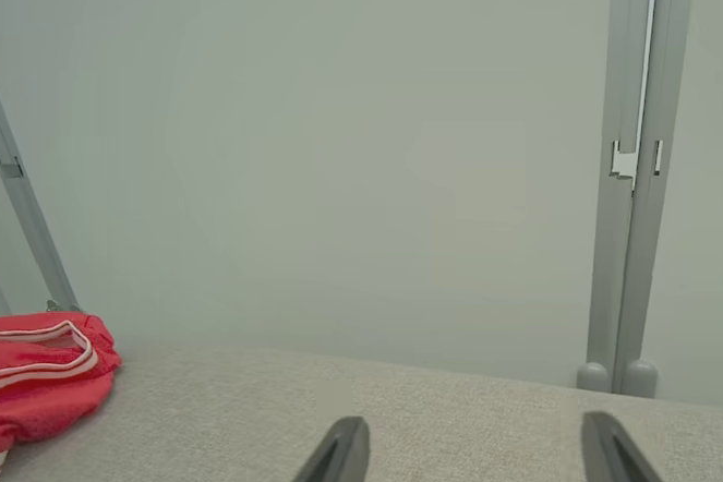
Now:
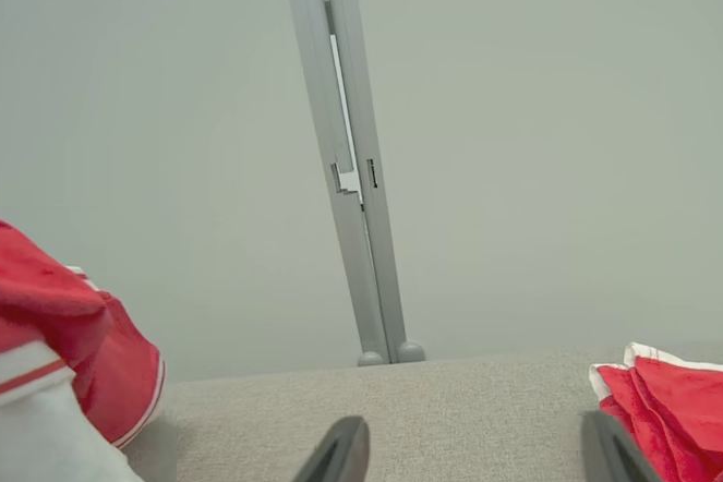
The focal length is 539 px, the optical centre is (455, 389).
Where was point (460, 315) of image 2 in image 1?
[717, 344]
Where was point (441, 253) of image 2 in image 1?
[715, 266]
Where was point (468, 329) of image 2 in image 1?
[721, 363]
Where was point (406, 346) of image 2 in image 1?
[637, 364]
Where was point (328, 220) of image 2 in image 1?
[589, 208]
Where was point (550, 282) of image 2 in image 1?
out of view
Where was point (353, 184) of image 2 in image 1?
[629, 168]
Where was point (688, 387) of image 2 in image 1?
out of view
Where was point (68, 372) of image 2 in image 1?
moved
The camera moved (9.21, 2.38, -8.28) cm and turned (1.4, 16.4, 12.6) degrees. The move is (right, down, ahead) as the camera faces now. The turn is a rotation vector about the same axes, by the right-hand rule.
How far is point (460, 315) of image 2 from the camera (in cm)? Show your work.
Same point in image 1: (717, 344)
Lens distortion: small
Without the rotation = (717, 344) rotated by (-1.4, -16.4, -12.6) degrees = (533, 325)
Disparity in x = 533 - 460 = 73 px
Pixels from centre = 533 - 455 = 78 px
Depth = (focal length × move right - pixels from centre × move ahead) / disparity = (539 × 9.21 - 78 × (-8.28)) / 73 = (4964.19 - (-645.84)) / 73 = 5610.03 / 73 = 76.8 cm
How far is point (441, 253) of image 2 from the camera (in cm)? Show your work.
Same point in image 1: (715, 266)
Lens distortion: small
Without the rotation = (715, 266) rotated by (-1.4, -16.4, -12.6) degrees = (516, 256)
Disparity in x = 516 - 441 = 75 px
Pixels from centre = 516 - 455 = 61 px
Depth = (focal length × move right - pixels from centre × move ahead) / disparity = (539 × 9.21 - 61 × (-8.28)) / 75 = (4964.19 - (-505.08)) / 75 = 5469.27 / 75 = 72.9 cm
